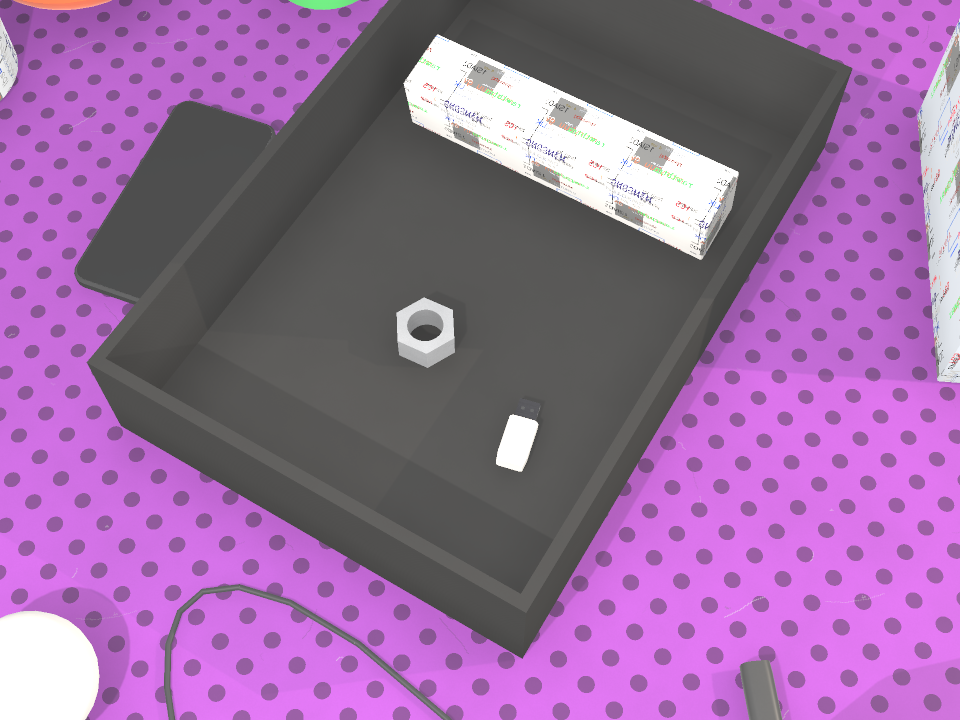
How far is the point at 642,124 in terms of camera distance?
86.0 cm

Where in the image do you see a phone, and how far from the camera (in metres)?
[170,197], 0.828 metres

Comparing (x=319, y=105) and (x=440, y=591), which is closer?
(x=440, y=591)

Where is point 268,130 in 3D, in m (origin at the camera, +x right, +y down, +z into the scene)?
(-0.133, -0.144, 0.852)

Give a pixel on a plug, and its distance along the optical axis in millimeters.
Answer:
[518,436], 747 millimeters

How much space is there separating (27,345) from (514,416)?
286mm

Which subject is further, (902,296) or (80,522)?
(902,296)

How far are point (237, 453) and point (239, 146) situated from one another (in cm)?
24.6

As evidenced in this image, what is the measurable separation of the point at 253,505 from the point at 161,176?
0.742ft

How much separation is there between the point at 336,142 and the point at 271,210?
67 millimetres

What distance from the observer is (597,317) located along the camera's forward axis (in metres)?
0.793

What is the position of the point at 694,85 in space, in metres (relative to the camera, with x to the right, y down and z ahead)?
(0.136, -0.174, 0.863)

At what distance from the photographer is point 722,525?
0.734m

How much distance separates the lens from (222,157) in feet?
2.764

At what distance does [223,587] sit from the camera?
715 millimetres

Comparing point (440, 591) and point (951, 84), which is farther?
point (951, 84)

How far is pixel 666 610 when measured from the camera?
0.711 metres

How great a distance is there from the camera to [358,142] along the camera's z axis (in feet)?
2.802

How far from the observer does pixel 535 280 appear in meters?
0.805
